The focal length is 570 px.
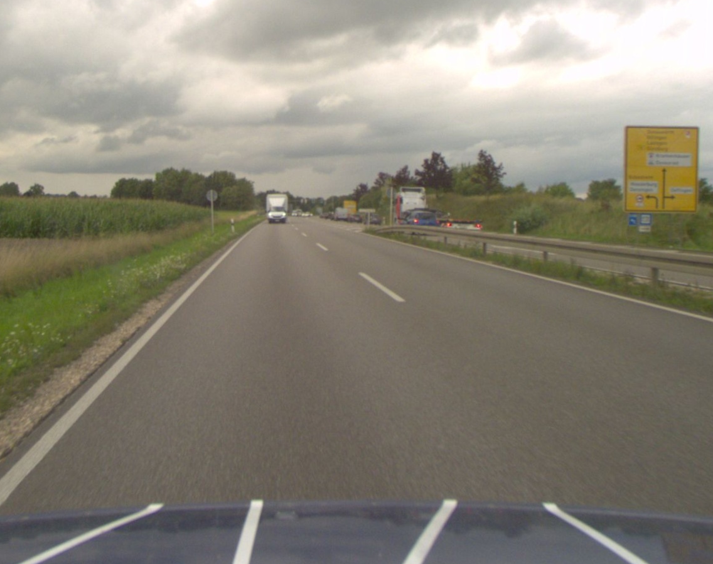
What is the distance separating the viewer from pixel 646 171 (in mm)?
30850

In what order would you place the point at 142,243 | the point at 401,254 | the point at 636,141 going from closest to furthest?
the point at 401,254
the point at 142,243
the point at 636,141

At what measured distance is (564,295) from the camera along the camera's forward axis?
11353mm

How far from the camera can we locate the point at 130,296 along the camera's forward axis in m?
9.90

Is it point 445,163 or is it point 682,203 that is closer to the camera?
point 682,203

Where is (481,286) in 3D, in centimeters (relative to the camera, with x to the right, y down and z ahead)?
(241, 4, 1244)

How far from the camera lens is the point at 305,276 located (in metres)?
13.9

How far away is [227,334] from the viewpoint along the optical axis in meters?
7.52

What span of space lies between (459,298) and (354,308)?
219 centimetres

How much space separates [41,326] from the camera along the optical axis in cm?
781

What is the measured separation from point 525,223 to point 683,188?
45.8 feet

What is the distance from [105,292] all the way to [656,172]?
28.8 meters

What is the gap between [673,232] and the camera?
3425cm

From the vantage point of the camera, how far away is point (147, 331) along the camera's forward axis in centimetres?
781

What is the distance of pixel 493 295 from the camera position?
11.2m

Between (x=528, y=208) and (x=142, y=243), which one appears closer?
(x=142, y=243)

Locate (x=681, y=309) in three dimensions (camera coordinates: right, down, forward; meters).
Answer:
(5.00, 0.37, 10.23)

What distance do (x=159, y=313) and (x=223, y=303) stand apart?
1.25 m

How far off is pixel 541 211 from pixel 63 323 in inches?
1604

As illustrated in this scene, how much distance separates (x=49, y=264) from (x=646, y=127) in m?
28.8

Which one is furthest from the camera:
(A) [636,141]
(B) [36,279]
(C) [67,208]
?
(A) [636,141]

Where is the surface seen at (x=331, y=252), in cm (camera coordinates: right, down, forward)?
(-108, -112, 2131)

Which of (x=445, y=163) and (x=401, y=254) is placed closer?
(x=401, y=254)
